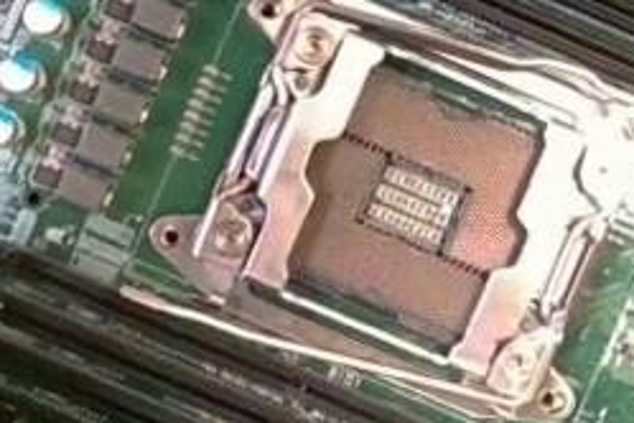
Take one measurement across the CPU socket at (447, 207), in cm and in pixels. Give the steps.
Physical size ≈ 8.2 cm
Endpoints: (242, 135), (592, 259)
Apparent size = sqrt((592 - 242)^2 + (259 - 135)^2) = 371 px
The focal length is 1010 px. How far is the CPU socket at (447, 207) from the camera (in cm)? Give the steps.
Distance from the camera = focal length * physical size / apparent size = 1010 * 8.2 / 371 = 22.3 cm
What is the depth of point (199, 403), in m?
0.223
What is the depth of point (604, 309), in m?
0.224
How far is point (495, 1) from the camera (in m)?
0.219
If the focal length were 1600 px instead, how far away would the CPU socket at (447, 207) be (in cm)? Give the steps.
Distance from the camera = focal length * physical size / apparent size = 1600 * 8.2 / 371 = 35.4 cm
